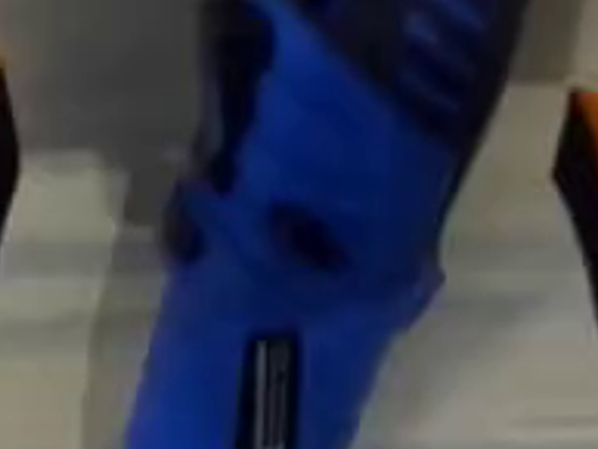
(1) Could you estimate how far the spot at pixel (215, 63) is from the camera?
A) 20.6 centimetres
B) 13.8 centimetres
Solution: A
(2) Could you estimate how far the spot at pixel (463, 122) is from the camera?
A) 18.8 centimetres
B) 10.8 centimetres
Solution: A
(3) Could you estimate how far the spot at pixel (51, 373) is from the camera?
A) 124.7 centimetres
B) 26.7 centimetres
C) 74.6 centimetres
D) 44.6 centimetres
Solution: B
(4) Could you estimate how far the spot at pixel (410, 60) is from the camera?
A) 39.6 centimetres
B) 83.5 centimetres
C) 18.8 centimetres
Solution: C
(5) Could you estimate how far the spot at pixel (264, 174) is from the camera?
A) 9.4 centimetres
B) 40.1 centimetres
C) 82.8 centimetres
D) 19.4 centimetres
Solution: D
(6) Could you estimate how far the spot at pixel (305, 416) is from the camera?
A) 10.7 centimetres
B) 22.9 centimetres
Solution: B
